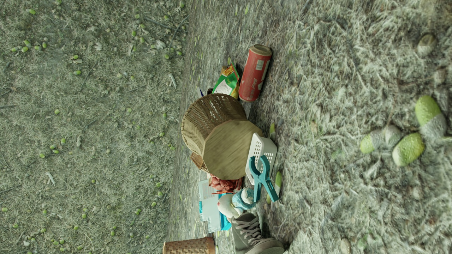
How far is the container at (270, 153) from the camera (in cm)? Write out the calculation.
Opposite edges: (265, 137), (253, 185)
Physical size: about 13.5 cm
Size in pixels = sqrt((265 - 253)^2 + (185 - 137)^2) = 49 px
Focal length: about 320 px
Depth = focal length * physical size / size in pixels = 320 * 13.5 / 49 = 88.2 cm
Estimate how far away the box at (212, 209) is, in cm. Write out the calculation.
Opposite edges: (207, 179), (216, 231)
Physical size: about 20.6 cm
Size in pixels = sqrt((216 - 207)^2 + (231 - 179)^2) = 53 px
Depth = focal length * physical size / size in pixels = 320 * 20.6 / 53 = 124.4 cm
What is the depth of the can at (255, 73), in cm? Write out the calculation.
Opposite edges: (262, 45), (246, 101)
Physical size: about 17.7 cm
Size in pixels = sqrt((262 - 246)^2 + (101 - 45)^2) = 58 px
Depth = focal length * physical size / size in pixels = 320 * 17.7 / 58 = 97.7 cm
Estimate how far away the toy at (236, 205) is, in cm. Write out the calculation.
Opposite edges: (220, 212), (253, 190)
Physical size: about 12.2 cm
Size in pixels = sqrt((253 - 220)^2 + (212 - 190)^2) = 40 px
Depth = focal length * physical size / size in pixels = 320 * 12.2 / 40 = 97.6 cm
